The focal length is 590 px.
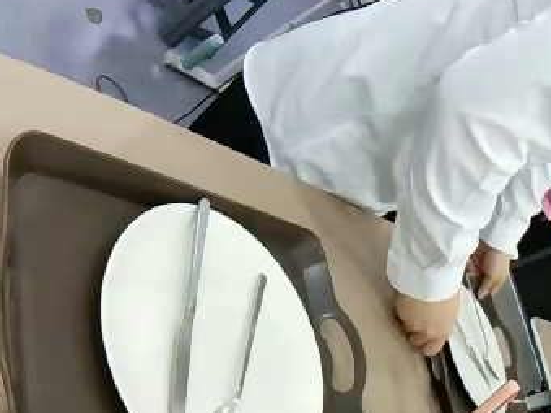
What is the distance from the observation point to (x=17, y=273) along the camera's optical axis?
380mm

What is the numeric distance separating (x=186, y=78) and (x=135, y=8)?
33.4 cm

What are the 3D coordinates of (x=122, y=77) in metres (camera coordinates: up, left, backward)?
(0.429, 0.504, -1.877)

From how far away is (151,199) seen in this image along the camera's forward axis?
0.50 metres

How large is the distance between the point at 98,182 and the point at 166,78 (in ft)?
5.51

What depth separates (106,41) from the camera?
1.90 m

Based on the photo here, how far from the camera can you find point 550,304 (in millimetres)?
4300

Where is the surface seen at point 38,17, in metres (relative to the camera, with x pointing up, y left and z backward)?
(0.600, 0.743, -1.689)

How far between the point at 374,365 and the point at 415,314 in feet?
0.32

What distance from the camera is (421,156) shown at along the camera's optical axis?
624 mm

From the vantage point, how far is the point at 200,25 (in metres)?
2.11

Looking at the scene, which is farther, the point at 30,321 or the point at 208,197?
the point at 208,197

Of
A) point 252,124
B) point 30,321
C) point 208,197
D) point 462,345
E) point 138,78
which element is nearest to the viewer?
point 30,321

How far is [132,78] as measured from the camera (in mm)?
1916

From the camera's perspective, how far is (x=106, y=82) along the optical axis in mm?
1814

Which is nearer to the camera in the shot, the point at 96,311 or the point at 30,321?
the point at 30,321

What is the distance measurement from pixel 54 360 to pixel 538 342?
1.91 m

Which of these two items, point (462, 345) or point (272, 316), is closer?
point (272, 316)

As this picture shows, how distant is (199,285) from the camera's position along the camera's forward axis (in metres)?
0.49

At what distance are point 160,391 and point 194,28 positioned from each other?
1907 millimetres

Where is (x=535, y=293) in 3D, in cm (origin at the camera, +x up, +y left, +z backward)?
(-67.4, -209.2, -440.4)

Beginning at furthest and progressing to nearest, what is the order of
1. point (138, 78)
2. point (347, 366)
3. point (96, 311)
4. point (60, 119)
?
point (138, 78) > point (347, 366) > point (60, 119) > point (96, 311)

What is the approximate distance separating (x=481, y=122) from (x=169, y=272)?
339 millimetres
